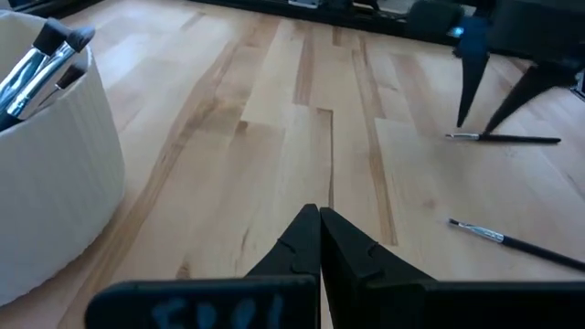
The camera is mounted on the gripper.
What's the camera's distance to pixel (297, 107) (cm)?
30.2 cm from the camera.
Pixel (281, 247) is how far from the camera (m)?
I'd say 0.073 m.
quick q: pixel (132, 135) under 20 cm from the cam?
nope
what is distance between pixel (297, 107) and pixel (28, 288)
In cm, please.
About 23.9 cm apart.
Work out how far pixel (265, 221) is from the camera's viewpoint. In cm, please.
I'd estimate 19.5 cm.
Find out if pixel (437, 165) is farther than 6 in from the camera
yep
